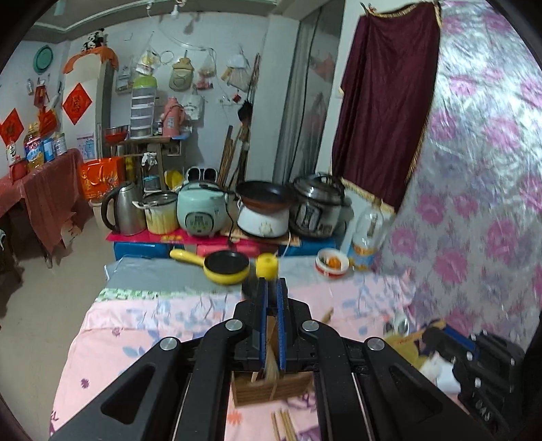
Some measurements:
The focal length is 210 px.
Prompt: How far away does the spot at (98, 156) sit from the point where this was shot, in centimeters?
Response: 151.5 centimeters or so.

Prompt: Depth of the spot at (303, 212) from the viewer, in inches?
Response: Estimated at 35.0 inches.

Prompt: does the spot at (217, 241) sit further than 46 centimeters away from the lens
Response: Yes

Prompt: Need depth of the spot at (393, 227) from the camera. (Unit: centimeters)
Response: I'd say 66.7 centimeters.

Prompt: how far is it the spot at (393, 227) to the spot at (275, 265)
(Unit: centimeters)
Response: Approximately 57.1 centimeters.

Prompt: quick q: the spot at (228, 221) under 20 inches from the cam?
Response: No

